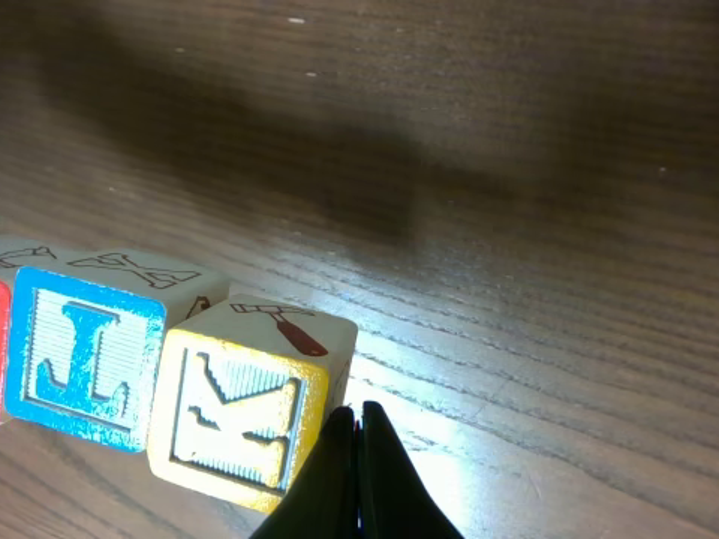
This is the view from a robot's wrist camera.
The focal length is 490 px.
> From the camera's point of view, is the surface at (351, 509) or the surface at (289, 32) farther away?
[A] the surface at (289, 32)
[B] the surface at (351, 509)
A
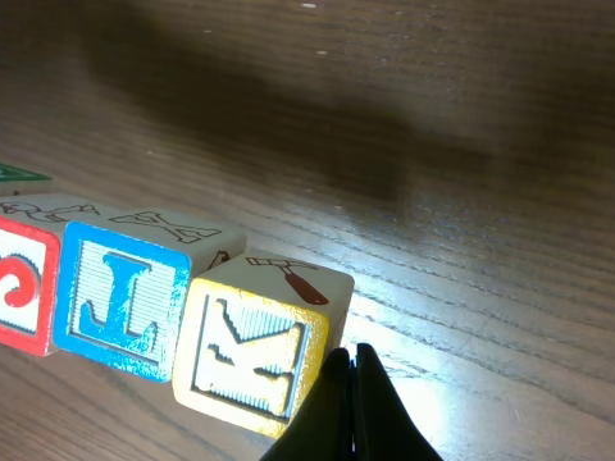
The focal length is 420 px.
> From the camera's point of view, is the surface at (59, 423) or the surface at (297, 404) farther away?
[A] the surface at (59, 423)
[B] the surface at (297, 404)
A
